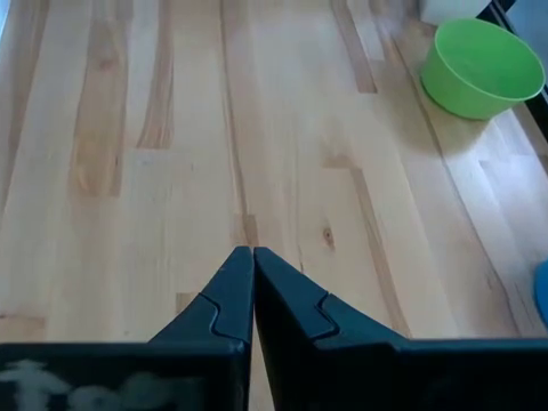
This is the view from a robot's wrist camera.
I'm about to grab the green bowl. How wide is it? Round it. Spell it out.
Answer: Eleven centimetres.
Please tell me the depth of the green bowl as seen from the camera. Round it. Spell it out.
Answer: Forty-three centimetres.
